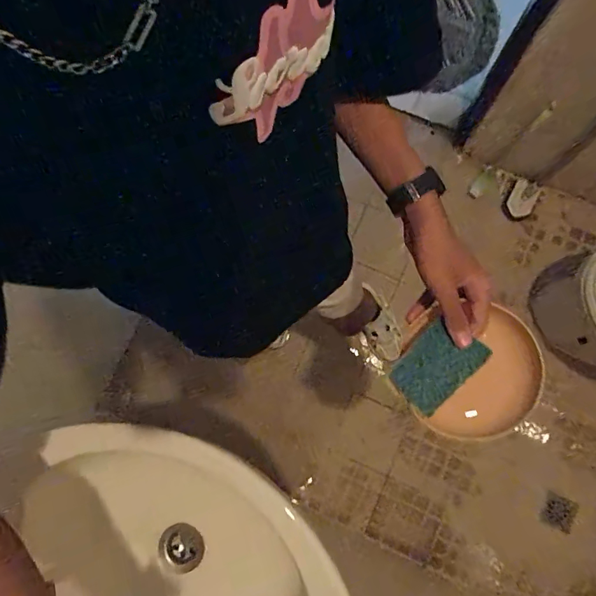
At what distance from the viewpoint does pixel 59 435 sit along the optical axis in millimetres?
482

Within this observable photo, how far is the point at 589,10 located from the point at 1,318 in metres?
1.140

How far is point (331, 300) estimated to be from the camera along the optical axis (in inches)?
30.45

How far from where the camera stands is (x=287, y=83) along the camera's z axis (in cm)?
27.6

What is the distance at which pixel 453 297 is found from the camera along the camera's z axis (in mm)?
424

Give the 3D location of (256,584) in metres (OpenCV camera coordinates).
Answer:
(-0.051, 0.352, 0.539)

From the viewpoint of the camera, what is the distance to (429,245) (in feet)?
1.406

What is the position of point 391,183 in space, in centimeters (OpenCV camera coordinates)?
(9.5, -11.7, 44.5)

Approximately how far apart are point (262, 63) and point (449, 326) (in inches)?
11.50

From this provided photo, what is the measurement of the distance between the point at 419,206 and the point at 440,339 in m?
0.132

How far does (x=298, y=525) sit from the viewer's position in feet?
1.580

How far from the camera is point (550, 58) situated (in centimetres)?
97.3

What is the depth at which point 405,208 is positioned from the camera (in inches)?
17.38

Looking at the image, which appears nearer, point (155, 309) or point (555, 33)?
point (155, 309)

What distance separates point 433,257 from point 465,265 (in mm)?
32

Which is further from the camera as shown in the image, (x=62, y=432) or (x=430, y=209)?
(x=62, y=432)

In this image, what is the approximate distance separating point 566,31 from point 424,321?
2.914 feet

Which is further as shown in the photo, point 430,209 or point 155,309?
point 155,309

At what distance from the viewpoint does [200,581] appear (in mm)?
550

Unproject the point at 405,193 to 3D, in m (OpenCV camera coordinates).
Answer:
(0.107, -0.103, 0.435)

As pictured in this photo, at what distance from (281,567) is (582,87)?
111.0 centimetres

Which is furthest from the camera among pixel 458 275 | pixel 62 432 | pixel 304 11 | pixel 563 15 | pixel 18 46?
pixel 563 15

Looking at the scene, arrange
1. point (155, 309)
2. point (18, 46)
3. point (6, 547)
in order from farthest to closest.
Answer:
point (155, 309) → point (6, 547) → point (18, 46)
